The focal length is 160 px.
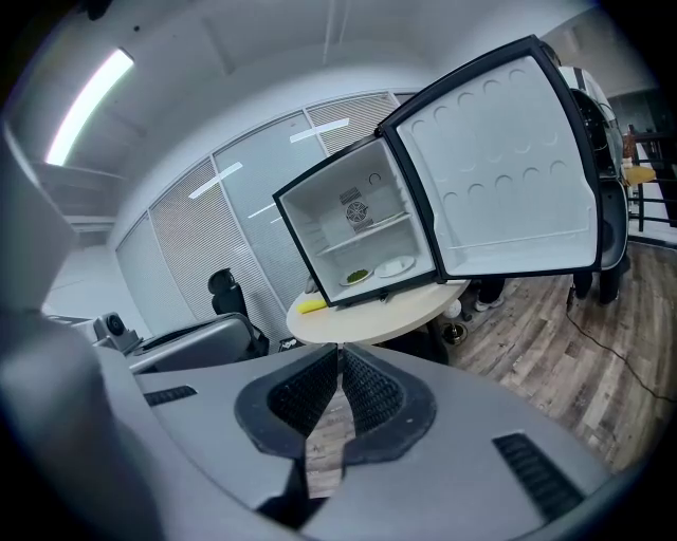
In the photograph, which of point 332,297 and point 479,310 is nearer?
point 332,297

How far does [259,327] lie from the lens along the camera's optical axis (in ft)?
5.275

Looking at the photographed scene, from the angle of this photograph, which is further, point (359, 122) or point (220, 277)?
point (359, 122)

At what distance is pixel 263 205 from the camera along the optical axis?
1420mm

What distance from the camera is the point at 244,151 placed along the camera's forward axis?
1.316 m

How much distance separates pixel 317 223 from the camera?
68.8 centimetres

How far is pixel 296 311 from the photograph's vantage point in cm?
76.2

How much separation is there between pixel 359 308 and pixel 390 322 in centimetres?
15.6

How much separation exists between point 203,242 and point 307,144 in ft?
4.964

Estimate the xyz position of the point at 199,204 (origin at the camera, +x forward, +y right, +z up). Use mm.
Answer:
(1340, -1520, 682)

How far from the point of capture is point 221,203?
4.490 ft

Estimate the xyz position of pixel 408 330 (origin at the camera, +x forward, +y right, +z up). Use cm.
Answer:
(36.9, 17.4, -15.9)

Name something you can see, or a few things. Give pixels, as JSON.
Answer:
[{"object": "fridge", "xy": [361, 231]}]

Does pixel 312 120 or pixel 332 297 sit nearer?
pixel 332 297

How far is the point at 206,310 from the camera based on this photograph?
1.519 meters

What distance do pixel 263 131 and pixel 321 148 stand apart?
664 mm

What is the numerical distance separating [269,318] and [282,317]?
0.157 m

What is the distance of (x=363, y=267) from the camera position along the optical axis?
708mm
